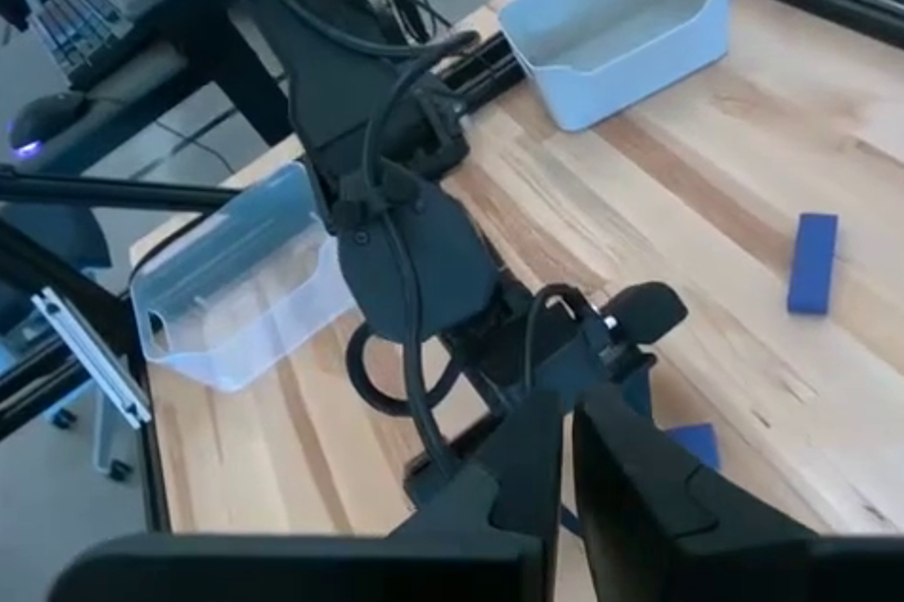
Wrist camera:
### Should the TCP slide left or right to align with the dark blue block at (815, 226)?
Right.

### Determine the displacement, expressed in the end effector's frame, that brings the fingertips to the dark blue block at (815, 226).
204 mm right, then 41 mm down, then 328 mm forward.

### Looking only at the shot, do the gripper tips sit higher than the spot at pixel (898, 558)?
Yes.

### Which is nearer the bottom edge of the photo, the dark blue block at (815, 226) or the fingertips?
The fingertips.

